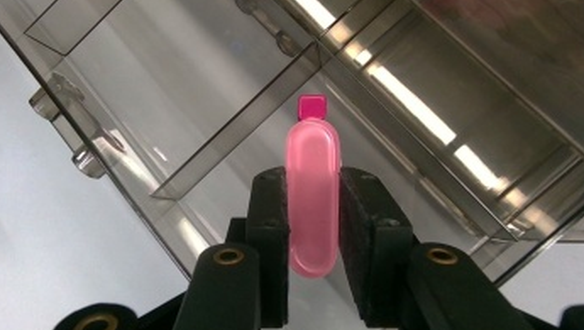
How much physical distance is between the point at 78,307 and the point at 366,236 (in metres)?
0.135

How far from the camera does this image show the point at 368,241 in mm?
74

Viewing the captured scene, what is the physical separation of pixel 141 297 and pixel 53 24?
0.452 ft

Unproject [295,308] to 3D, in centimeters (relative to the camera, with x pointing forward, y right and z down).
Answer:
(13.9, 0.1, 5.5)

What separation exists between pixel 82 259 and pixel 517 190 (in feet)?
0.580

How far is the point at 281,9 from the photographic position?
16.4cm

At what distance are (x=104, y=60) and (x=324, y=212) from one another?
0.136 meters

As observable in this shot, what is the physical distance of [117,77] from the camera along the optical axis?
168 mm

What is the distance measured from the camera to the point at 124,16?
17.3 cm

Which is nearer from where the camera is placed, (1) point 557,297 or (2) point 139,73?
(1) point 557,297

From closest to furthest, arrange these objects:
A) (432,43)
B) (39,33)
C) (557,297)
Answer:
1. (557,297)
2. (432,43)
3. (39,33)

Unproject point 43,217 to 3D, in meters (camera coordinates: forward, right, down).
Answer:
(0.158, -0.110, 0.023)

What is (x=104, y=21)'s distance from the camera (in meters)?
0.174

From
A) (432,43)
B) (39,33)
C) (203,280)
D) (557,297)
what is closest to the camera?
(203,280)

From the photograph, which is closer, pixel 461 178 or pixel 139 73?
pixel 461 178

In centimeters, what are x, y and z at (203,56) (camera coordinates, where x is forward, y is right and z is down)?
(16.4, -3.9, -4.8)

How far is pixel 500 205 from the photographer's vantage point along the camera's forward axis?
0.139 m

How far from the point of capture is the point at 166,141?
0.520 ft

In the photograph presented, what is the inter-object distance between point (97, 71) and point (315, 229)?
0.136 meters

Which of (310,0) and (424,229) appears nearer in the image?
(424,229)

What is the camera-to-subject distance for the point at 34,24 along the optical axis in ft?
0.590

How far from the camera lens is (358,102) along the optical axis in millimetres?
152

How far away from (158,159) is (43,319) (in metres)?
0.082
